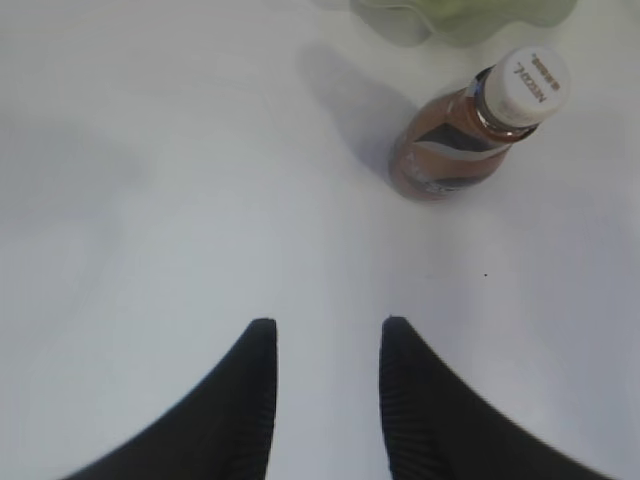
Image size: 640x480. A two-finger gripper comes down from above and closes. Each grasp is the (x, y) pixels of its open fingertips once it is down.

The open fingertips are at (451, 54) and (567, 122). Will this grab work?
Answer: Yes

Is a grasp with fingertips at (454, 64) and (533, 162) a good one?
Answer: Yes

